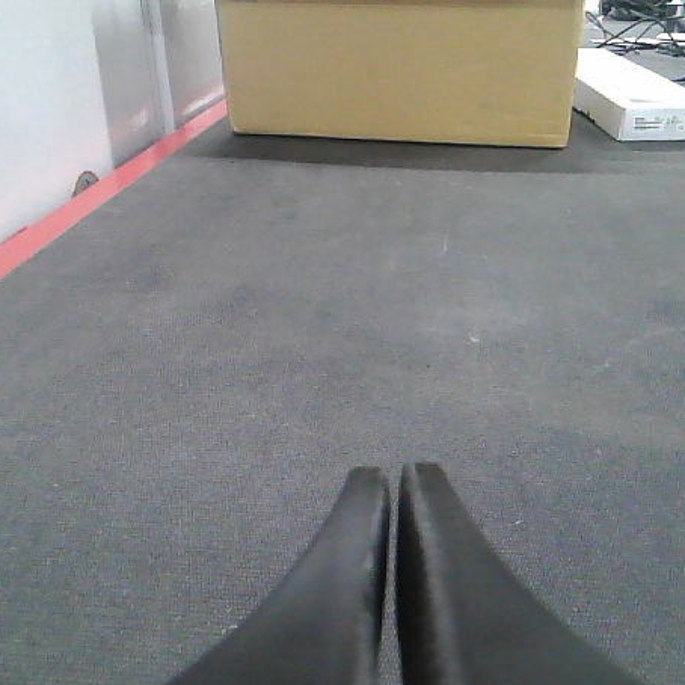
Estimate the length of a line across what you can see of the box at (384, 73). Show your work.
Real size ≈ 44.6 cm
Endpoints: (225, 73), (572, 73)
Size in pixels = 572 − 225 = 347 px
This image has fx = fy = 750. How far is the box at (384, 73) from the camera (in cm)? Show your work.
Distance from the camera = focal length × real size / size in pixels = 750 × 44.6 / 347 = 96.4 cm
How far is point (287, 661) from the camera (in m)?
0.067
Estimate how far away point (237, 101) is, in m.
1.003
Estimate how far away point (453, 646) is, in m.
0.071
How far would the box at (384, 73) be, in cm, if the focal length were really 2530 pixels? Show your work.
Distance from the camera = focal length × real size / size in pixels = 2530 × 44.6 / 347 = 325.2 cm
